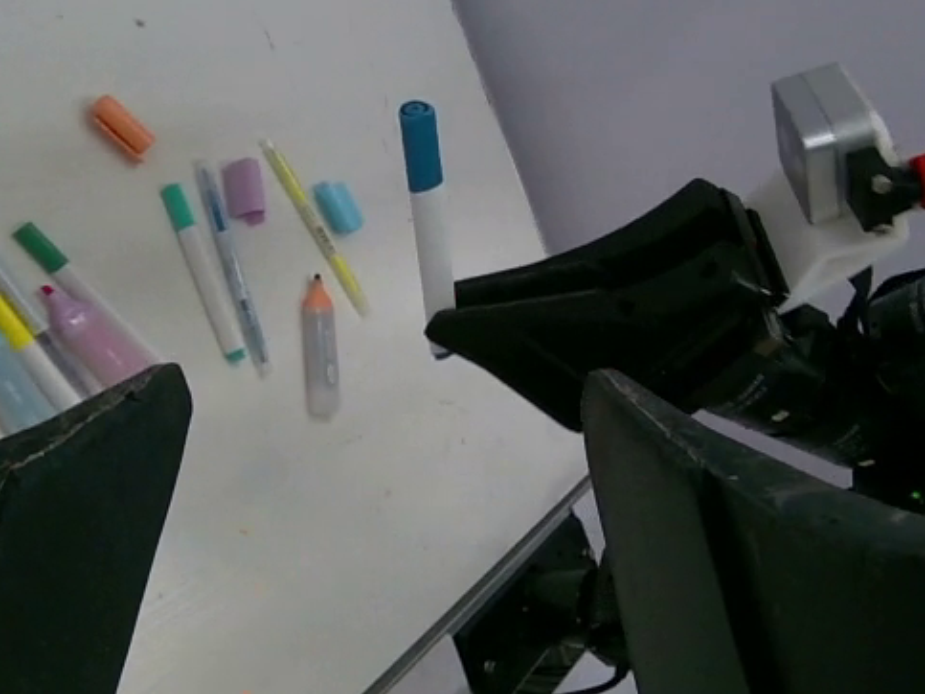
How far in front of the tool tip does the teal cap located at (175, 196) sit along the tool axis, ignoring sideways offset? Answer in meters. Answer: Roughly 0.278 meters.
How far is the teal cap located at (175, 196) laterally from where the fingertips are? Answer in meters. Answer: Maybe 0.149 meters left.
